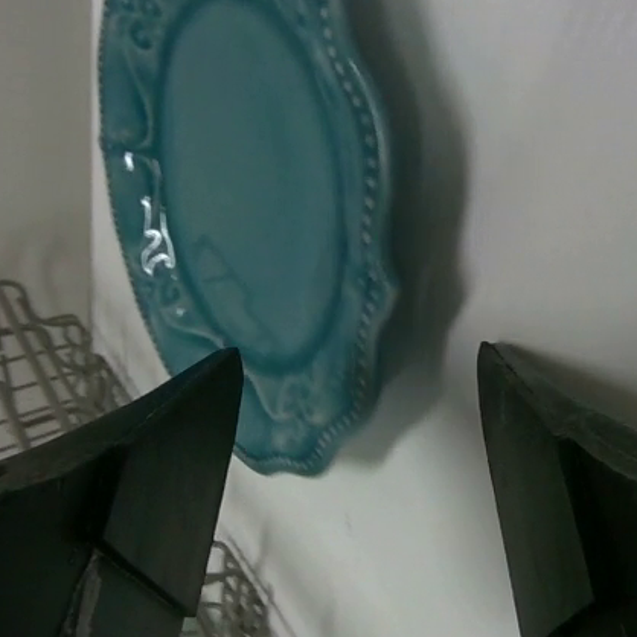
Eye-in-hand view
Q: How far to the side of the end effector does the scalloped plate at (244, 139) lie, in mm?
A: left: 42 millimeters
